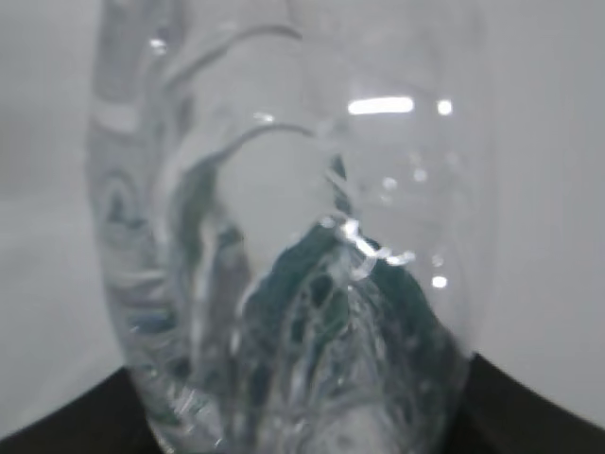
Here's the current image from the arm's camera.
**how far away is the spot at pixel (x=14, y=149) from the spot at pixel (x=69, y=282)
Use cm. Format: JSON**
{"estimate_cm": 5.5}

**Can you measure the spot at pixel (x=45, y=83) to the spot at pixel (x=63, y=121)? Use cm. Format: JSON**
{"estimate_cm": 1.6}

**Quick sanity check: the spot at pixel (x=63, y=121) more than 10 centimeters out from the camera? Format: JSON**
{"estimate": true}

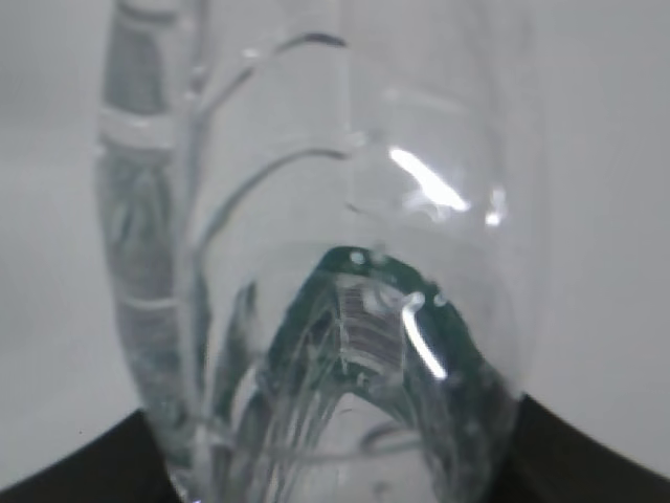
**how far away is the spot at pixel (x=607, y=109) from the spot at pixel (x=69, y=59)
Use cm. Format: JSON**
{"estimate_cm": 34.6}

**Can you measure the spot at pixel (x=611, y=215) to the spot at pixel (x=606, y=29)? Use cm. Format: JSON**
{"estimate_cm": 13.5}

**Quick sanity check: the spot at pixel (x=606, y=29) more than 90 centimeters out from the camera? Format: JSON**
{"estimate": false}

